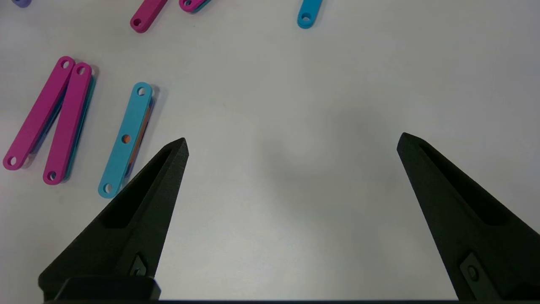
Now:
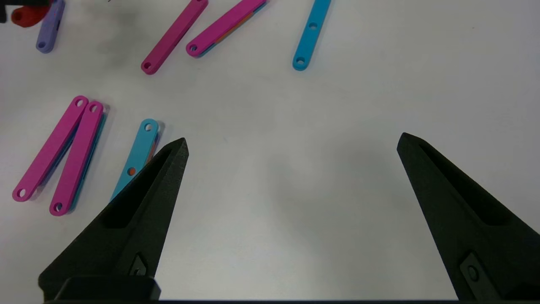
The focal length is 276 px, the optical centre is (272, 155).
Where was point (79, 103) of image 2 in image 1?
[65, 64]
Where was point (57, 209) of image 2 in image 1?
[51, 178]
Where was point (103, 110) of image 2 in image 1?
[91, 73]
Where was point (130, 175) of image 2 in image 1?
[124, 143]
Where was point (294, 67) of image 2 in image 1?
[299, 25]
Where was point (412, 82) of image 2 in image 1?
[427, 42]
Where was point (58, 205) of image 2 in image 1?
[52, 174]
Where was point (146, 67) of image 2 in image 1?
[136, 24]
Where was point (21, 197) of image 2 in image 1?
[12, 166]
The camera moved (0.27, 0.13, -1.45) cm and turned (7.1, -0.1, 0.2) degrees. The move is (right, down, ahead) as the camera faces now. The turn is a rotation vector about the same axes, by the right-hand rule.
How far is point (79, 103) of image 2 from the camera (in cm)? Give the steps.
Match in image 1: (65, 64)
Lens distortion: small
Corrected for the turn = (65, 64) rotated by (-7.1, 0.1, -0.2) degrees = (72, 101)
Disparity in x = 72 - 79 = -7 px, too small to triangulate
Depth ≈ 31.8 cm
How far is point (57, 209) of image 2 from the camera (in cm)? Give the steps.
Match in image 1: (51, 178)
Lens distortion: small
Corrected for the turn = (51, 178) rotated by (-7.1, 0.1, -0.2) degrees = (48, 214)
Disparity in x = 48 - 57 = -9 px, too small to triangulate
Depth ≈ 28.0 cm
